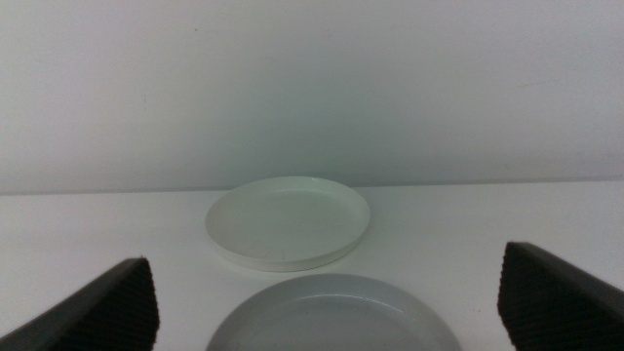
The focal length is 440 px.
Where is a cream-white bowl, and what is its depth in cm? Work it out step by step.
Location: (289, 234)
Edge pixels: (205, 224), (369, 224)
Size in the image = 369 - 205 = 164 px
Actual size ≈ 18.5 cm
Depth = focal length × actual size / size in the image = 440 × 18.5 / 164 = 49.6 cm
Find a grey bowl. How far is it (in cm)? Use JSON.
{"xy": [331, 314], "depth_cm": 36.9}
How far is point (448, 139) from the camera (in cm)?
64.7
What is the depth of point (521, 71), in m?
0.608
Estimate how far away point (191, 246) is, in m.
0.473
